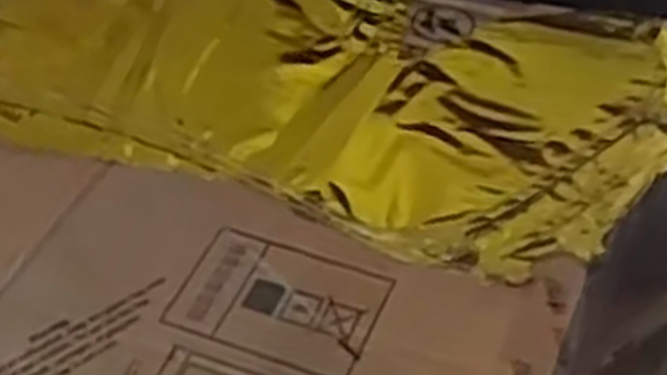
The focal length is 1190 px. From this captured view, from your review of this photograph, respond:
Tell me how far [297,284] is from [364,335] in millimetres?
43

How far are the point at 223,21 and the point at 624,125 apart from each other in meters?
0.25

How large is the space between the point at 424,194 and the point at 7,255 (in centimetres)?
21.6

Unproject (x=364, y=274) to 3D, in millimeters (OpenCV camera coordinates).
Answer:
(15, 42, 571)

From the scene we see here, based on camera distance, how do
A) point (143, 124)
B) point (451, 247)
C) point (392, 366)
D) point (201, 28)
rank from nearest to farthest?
1. point (392, 366)
2. point (451, 247)
3. point (143, 124)
4. point (201, 28)

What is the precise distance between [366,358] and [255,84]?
226mm

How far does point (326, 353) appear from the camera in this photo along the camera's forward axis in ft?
1.76

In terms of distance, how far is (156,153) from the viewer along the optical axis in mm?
631

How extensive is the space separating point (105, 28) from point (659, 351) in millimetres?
456

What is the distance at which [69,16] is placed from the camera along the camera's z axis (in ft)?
2.46

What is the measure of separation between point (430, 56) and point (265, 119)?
0.349 feet

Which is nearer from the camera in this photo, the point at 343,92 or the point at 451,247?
the point at 451,247

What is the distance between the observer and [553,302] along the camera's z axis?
0.56 metres

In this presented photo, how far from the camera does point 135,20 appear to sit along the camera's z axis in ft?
2.44

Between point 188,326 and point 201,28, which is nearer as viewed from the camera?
point 188,326

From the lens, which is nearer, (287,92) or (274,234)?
(274,234)

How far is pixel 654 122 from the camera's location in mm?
673

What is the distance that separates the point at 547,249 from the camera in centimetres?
59.1

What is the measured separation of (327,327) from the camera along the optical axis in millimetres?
549

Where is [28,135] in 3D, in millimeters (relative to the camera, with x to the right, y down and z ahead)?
(-167, -28, 647)

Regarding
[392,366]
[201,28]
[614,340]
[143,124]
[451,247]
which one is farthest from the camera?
[614,340]

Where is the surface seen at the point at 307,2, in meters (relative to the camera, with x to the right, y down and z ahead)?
(-0.017, -0.119, 0.762)

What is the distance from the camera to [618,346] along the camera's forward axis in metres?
0.93
